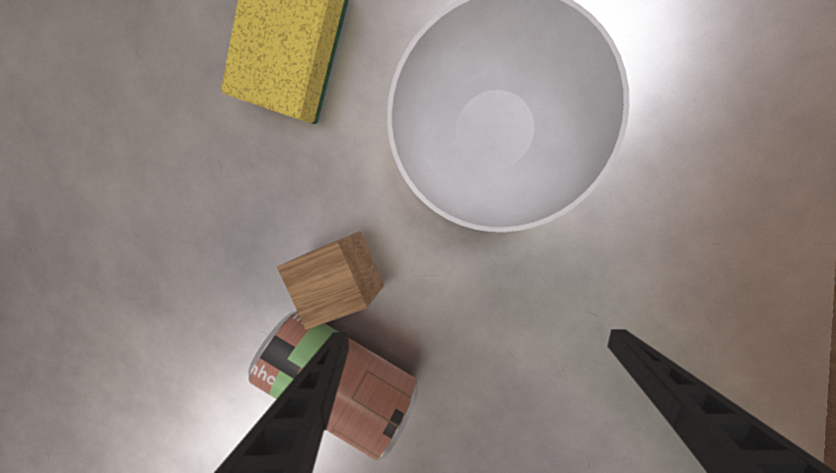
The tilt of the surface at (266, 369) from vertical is 84°.
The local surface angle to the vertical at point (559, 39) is 24°.
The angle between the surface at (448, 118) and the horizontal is 39°.
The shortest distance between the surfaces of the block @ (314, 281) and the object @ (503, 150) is 6.7 cm.
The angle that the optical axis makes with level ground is 77°.
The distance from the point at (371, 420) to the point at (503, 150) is 22.2 cm.
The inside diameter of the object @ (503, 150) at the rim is 13.1 cm.
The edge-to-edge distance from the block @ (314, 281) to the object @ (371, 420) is 0.5 cm.
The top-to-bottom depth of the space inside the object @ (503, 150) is 6.2 cm.
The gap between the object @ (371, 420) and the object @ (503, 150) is 13.4 cm.
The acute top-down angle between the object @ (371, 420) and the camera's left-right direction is 29°.
